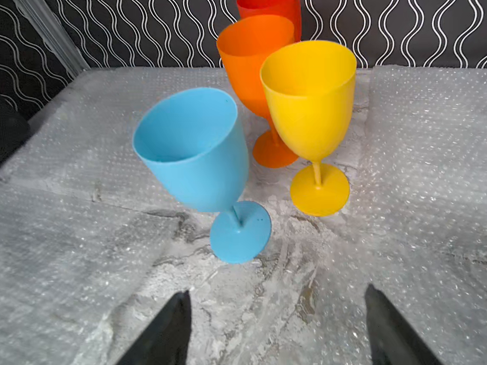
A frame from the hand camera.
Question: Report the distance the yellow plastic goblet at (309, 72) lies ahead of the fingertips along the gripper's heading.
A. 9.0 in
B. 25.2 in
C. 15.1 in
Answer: A.

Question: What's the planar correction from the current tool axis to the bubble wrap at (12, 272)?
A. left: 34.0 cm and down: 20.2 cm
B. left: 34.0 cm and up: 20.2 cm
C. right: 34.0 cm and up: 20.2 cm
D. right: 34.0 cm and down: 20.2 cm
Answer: A.

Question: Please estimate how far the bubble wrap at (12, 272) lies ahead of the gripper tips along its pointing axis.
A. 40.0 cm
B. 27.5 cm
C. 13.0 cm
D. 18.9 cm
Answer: D.

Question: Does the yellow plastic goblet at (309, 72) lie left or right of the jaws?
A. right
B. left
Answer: A.

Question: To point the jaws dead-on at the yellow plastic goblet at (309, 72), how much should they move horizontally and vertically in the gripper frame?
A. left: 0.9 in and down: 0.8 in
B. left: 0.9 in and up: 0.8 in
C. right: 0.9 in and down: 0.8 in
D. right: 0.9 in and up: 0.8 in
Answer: D.

